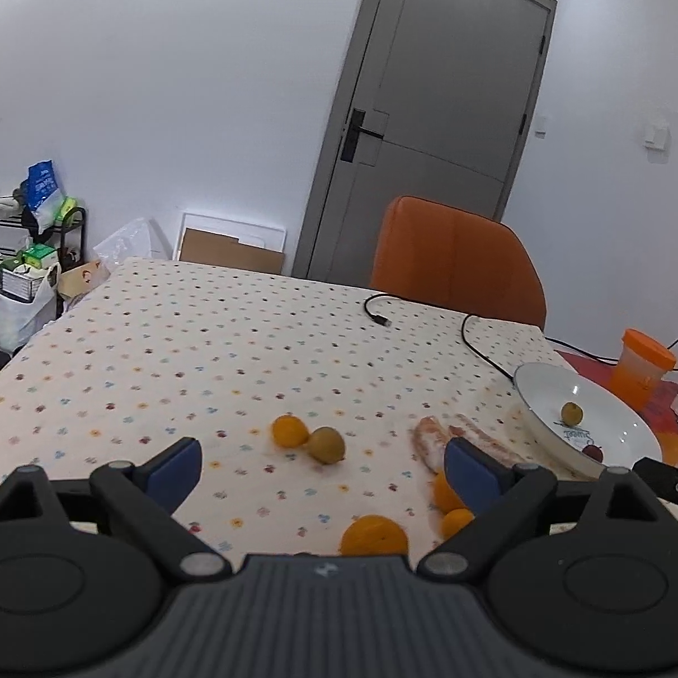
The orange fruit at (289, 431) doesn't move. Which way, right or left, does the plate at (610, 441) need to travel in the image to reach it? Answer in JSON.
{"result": "left"}
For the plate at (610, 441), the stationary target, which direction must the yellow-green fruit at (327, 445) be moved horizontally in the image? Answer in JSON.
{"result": "right"}
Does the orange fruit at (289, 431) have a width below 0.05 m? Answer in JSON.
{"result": true}
